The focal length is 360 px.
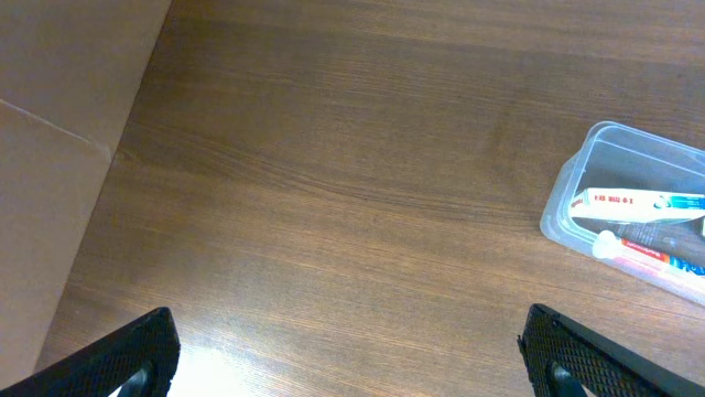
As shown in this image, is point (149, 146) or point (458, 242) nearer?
point (458, 242)

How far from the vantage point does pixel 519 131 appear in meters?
0.506

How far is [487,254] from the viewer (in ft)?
1.546

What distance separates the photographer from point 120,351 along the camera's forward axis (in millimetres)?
73

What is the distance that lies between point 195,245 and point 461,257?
1.251ft

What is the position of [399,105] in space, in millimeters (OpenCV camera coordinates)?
(67, -142, 541)

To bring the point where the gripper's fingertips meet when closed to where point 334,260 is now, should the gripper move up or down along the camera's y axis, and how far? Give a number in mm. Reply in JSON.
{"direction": "down", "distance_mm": 51}

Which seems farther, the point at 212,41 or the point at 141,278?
the point at 212,41

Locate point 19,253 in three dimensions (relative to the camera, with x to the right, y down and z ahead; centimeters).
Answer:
(-44.3, 7.1, 46.8)

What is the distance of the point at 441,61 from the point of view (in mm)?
550

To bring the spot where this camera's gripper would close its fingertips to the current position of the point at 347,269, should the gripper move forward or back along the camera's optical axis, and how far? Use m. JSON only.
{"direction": "forward", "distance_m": 0.395}

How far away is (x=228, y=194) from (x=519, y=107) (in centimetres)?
44.8

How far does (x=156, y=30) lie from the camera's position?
635mm

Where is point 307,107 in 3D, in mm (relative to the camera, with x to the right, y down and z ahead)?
(-73, -144, 561)

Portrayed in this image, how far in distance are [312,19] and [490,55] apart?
0.298 meters

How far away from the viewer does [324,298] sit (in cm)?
48.5

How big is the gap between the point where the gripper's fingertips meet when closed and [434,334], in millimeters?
400

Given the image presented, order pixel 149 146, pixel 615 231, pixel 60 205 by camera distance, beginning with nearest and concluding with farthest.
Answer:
pixel 615 231 → pixel 60 205 → pixel 149 146

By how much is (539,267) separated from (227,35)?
0.612 meters

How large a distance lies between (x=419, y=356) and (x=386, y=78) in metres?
0.401

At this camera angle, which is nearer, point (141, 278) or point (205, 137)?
point (141, 278)

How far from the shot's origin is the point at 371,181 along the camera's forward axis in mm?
517

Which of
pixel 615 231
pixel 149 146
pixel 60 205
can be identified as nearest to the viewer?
pixel 615 231

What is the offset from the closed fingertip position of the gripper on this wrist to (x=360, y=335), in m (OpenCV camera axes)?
(0.009, 0.144, 0.372)

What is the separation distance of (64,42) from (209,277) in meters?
0.376

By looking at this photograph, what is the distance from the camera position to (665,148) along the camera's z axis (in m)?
0.383

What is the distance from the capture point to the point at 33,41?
44.5 centimetres
